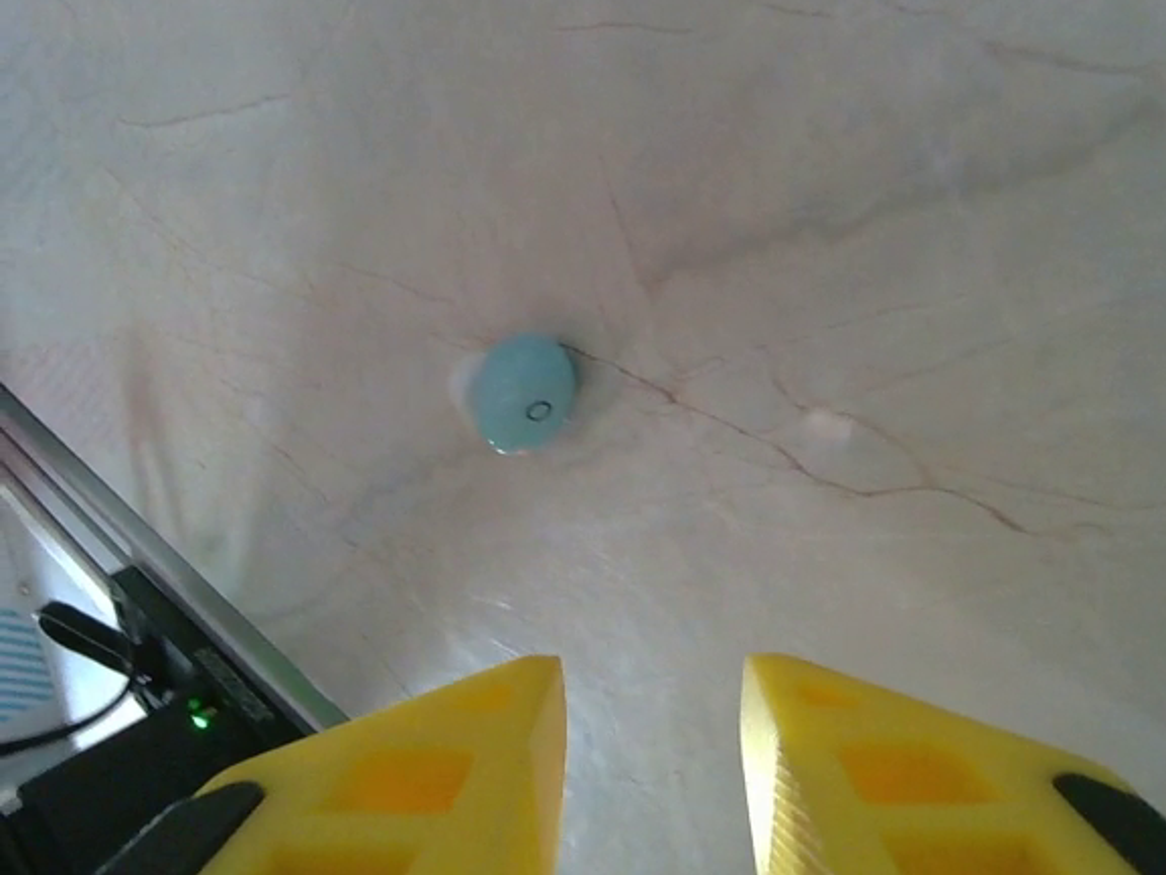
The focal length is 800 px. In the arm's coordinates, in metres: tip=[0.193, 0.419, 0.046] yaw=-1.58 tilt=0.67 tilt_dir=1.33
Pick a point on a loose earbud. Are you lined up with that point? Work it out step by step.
Loose earbud: at (527, 393)
Spot straight below the gripper: (790, 573)
Error right in the picture ~ -0.045 m
Error up in the picture ~ 0.022 m
Picture right, in the arm's axes = (cos(yaw), sin(yaw)) = (cos(-1.58), sin(-1.58)) = (-0.009, -1.000)
Picture up, in the arm's axes = (-sin(yaw), cos(yaw)) = (1.000, -0.009)
Move = error right * picture right + error up * picture up = -0.045 * (-0.009, -1.000) + 0.022 * (1.000, -0.009) = (0.022, 0.045) m
Goal = tip + move = (0.193, 0.419) + (0.022, 0.045) = (0.215, 0.464) m
Length of the move = sqrt(0.022**2 + 0.045**2) = 0.050 m
Lined up (within 0.02 m)? 0.050 >= 0.02, so no
